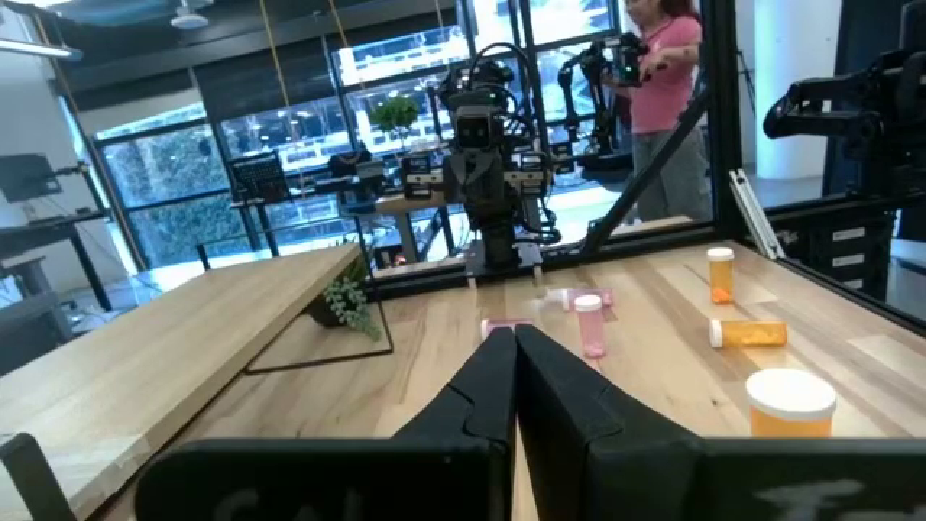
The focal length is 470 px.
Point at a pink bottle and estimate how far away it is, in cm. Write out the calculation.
Position in the image: (589, 304)
Opposite edges: (588, 295), (593, 357)
Size in the image = sqrt((593 - 588)^2 + (357 - 295)^2) = 62 px
Real size ≈ 6.6 cm
Depth = focal length * real size / size in the image = 470 * 6.6 / 62 = 50.0 cm
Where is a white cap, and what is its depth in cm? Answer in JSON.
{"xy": [792, 395], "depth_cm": 27.3}
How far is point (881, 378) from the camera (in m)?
0.368
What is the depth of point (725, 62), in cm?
66.2
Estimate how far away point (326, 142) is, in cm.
410.2
